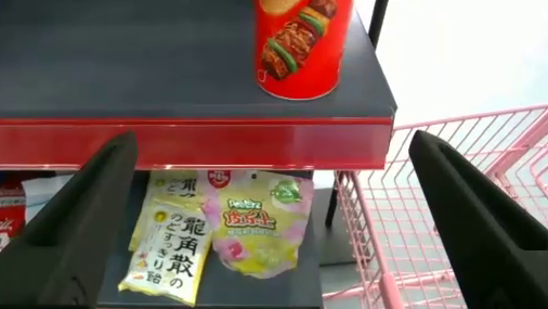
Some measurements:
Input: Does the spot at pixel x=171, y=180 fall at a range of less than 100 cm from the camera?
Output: yes
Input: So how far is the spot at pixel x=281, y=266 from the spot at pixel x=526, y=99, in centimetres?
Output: approx. 189.9 cm
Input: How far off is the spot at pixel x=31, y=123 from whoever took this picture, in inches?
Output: approx. 9.7 in
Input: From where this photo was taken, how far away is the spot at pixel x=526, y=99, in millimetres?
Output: approx. 1919 mm
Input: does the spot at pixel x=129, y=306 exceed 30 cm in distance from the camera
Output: yes
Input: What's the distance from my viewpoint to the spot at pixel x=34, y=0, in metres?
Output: approx. 0.380 m
